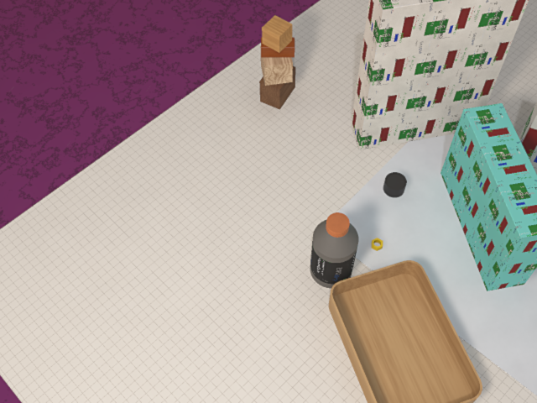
the box at x=493, y=196 range from camera = 34.5 inches.
closer: the cube at x=277, y=70 or the bottle at x=333, y=250 = The bottle.
the block at x=277, y=34 camera depth = 40.1 inches.
estimated depth of the surface at x=388, y=16 = 33.5 inches.
